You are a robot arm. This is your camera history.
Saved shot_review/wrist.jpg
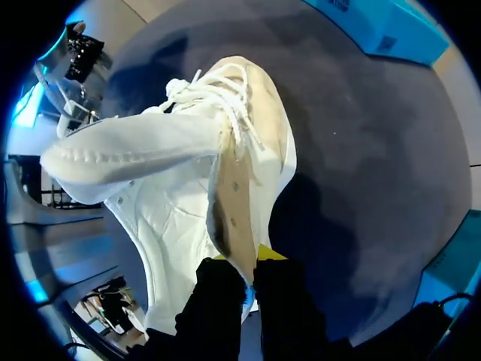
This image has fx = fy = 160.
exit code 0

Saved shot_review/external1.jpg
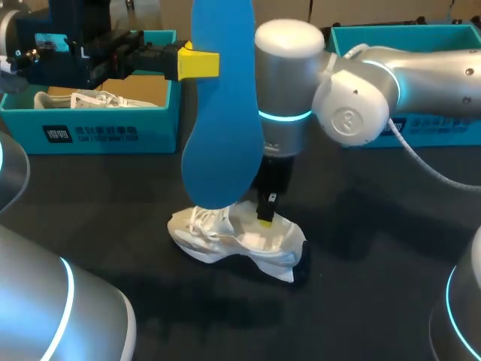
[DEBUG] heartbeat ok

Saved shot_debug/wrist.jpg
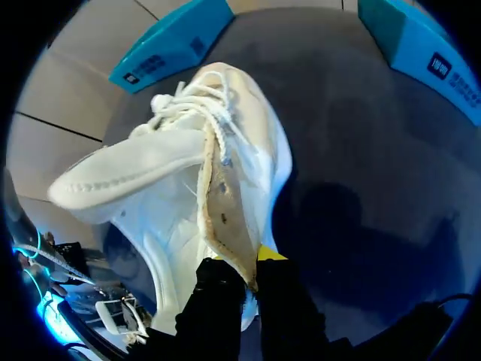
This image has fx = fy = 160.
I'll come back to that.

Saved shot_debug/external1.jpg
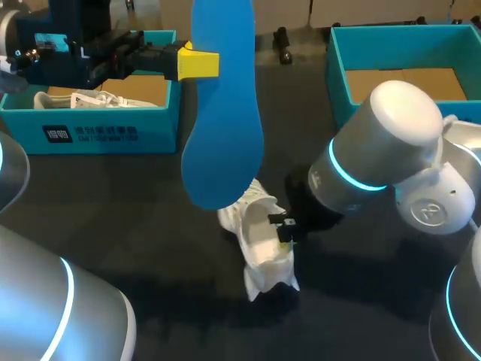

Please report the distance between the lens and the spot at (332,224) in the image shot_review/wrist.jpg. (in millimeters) Approx. 167mm.
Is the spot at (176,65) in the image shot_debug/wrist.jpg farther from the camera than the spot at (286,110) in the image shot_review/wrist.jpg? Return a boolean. True
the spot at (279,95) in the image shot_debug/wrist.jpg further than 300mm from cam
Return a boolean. False
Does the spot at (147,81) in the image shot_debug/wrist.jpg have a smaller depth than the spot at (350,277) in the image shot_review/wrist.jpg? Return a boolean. False
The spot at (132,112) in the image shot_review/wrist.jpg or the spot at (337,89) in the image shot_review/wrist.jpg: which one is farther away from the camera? The spot at (132,112) in the image shot_review/wrist.jpg.
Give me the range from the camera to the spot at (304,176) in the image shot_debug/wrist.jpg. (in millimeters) Approx. 177mm.
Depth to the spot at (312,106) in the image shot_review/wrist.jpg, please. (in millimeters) Approx. 170mm.
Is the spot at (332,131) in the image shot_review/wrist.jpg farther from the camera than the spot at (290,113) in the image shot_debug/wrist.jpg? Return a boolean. False
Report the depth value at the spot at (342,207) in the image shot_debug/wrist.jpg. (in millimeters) Approx. 157mm.
